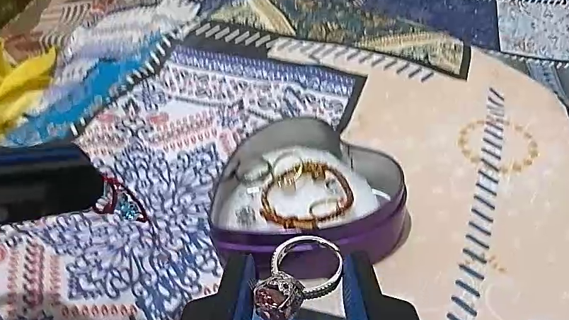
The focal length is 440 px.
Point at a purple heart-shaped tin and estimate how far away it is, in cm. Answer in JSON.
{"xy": [381, 231], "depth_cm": 20.3}
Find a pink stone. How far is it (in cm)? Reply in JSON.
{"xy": [289, 288], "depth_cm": 12.1}
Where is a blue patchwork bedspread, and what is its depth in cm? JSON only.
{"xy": [519, 129], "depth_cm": 26.9}
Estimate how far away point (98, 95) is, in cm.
34.2
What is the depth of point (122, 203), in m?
0.26
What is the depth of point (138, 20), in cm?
60.0
